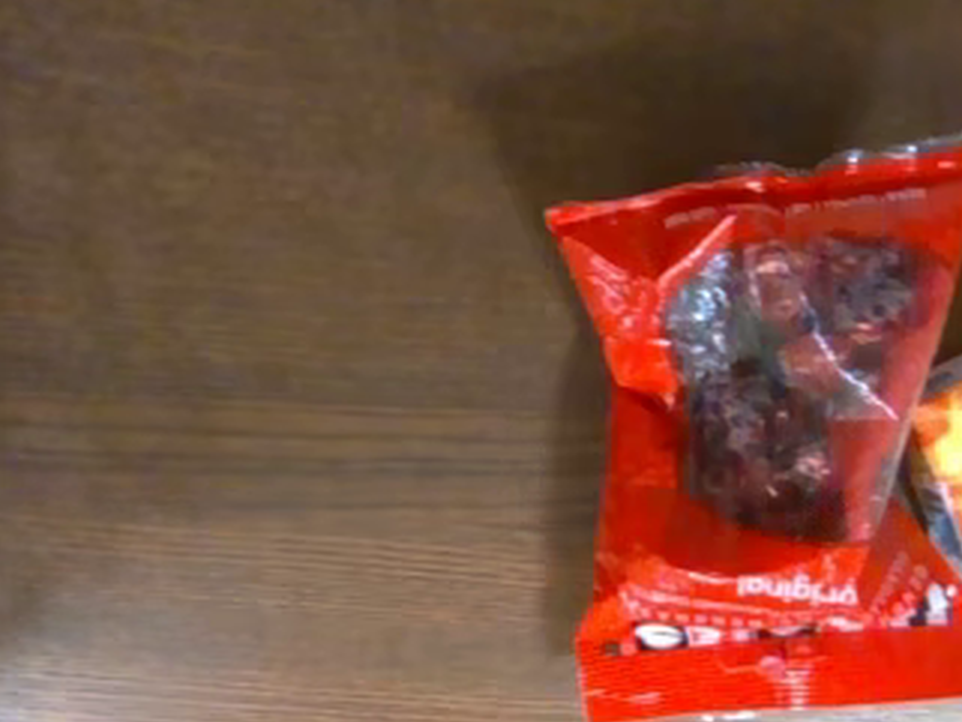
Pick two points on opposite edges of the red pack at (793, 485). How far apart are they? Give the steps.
Actual size ≈ 14.4 cm
Edges: (772, 170), (809, 705)
Apparent size = sqrt((809 - 772)^2 + (705 - 170)^2) = 536 px
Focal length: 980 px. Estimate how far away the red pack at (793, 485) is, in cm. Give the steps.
Distance from the camera = focal length * actual size / apparent size = 980 * 14.4 / 536 = 26.3 cm
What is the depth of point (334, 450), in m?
0.28
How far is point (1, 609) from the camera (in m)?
0.28
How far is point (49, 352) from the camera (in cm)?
26.6
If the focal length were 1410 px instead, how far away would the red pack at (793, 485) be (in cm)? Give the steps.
Distance from the camera = focal length * actual size / apparent size = 1410 * 14.4 / 536 = 37.9 cm
